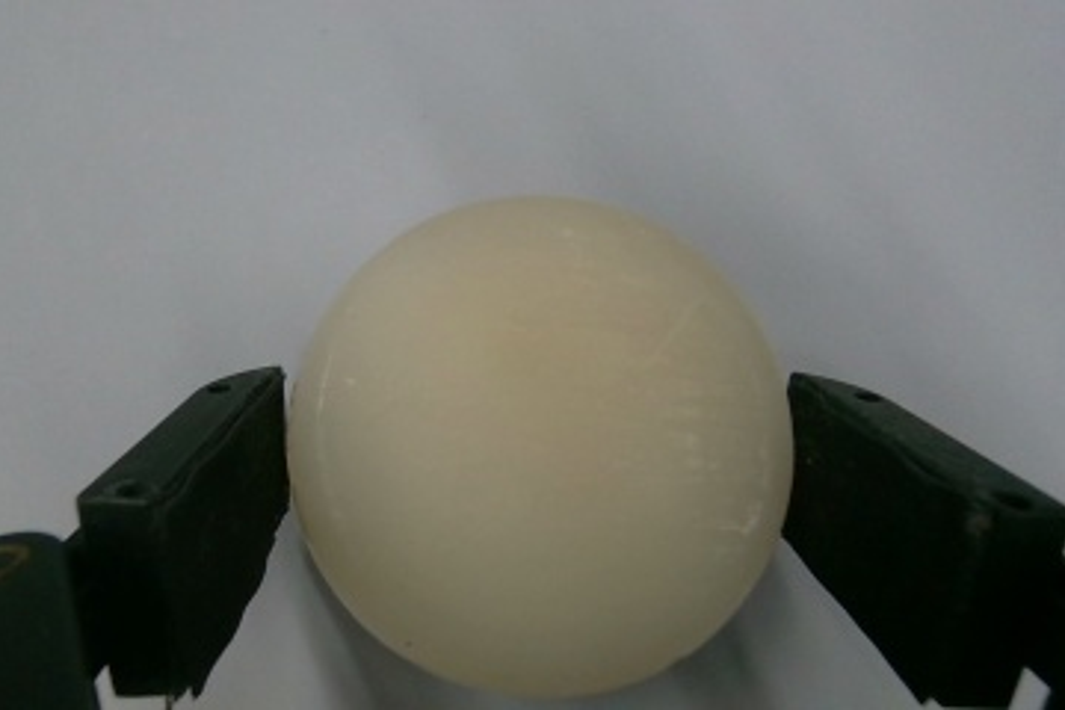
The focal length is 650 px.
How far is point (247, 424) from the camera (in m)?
0.077
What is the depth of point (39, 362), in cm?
11.6
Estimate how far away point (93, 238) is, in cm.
12.1
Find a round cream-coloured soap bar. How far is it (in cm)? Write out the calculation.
Position in the image: (539, 415)
Opposite edges: (291, 448), (791, 448)
Span in pixels = 791 - 291 = 500 px
Real span ≈ 5.9 cm
Distance from the camera = focal length × real span / span in pixels = 650 × 5.9 / 500 = 7.7 cm
